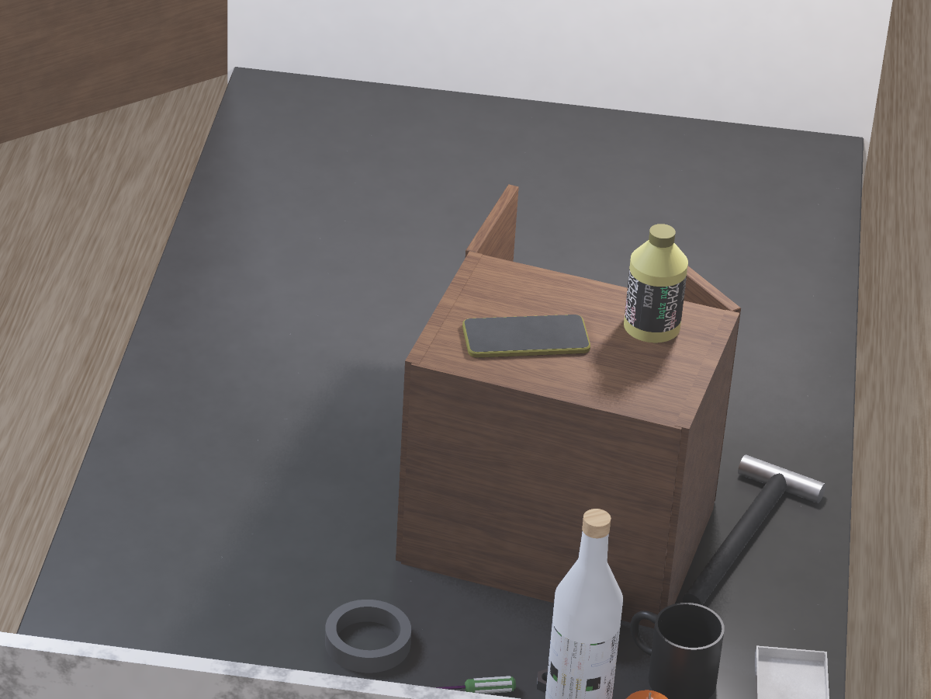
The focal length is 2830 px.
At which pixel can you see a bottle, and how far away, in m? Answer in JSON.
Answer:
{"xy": [586, 620], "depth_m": 3.119}

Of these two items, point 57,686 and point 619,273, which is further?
point 619,273

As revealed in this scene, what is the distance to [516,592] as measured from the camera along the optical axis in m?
3.43

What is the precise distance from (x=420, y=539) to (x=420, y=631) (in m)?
0.12

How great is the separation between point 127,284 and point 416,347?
205.5 cm

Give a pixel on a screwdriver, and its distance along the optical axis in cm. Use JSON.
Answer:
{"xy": [487, 685], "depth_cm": 327.3}

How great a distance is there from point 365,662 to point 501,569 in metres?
0.22

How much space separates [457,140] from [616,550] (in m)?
1.07

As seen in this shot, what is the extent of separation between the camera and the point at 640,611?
330.4 centimetres

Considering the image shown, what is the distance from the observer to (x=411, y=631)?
336.4 centimetres

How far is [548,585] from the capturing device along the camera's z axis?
340.3 centimetres

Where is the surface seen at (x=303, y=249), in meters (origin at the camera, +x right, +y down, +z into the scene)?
(-0.228, -0.141, 3.987)

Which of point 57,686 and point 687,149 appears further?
point 687,149

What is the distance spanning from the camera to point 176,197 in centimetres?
551.4

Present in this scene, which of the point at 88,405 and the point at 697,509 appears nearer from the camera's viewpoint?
the point at 697,509

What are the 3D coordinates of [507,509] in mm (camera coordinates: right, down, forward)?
(50, 189, 3355)

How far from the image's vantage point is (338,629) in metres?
3.35

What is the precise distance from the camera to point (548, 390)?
10.667 feet

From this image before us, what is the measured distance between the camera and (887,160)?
5753 millimetres
